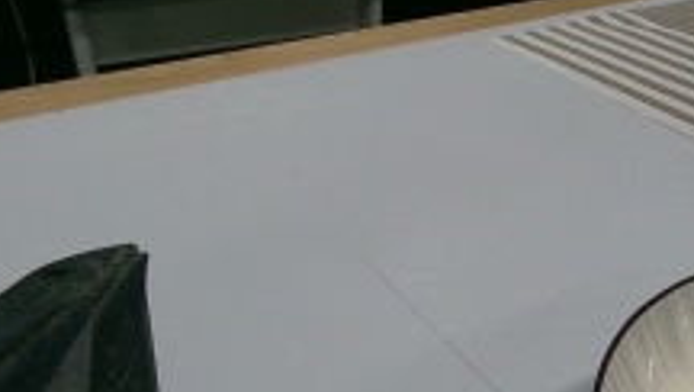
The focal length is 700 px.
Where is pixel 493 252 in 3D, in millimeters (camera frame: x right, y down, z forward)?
(64, 24, 297)

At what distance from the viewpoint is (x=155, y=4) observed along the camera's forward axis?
66.56 inches

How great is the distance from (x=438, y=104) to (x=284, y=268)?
183mm

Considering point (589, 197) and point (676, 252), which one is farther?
point (589, 197)

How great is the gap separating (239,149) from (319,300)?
0.446 feet

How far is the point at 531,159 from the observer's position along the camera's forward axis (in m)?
0.368

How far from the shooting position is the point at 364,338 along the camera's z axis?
0.253 meters

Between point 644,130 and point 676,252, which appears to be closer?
point 676,252

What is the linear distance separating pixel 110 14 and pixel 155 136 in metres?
1.382

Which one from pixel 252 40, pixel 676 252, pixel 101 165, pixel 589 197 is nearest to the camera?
pixel 676 252

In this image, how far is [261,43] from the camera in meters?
1.835

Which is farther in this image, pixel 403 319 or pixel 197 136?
pixel 197 136

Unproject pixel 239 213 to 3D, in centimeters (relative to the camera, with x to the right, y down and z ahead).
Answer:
(-4.8, 0.9, 32.7)

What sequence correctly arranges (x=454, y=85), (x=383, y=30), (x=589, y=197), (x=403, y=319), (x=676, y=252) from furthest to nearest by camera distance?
(x=383, y=30) → (x=454, y=85) → (x=589, y=197) → (x=676, y=252) → (x=403, y=319)

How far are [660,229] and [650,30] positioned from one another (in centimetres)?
29.4

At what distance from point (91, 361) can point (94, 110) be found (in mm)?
378

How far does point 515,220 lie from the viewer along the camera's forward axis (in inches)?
12.52

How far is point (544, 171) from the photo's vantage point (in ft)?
1.171

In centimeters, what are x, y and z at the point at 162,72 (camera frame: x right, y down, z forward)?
(-12.3, -8.3, 49.6)

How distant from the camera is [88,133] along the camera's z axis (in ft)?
1.314

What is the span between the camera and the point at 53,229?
12.49 inches

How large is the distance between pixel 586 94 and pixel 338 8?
1.515 meters

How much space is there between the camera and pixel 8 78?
162.4cm
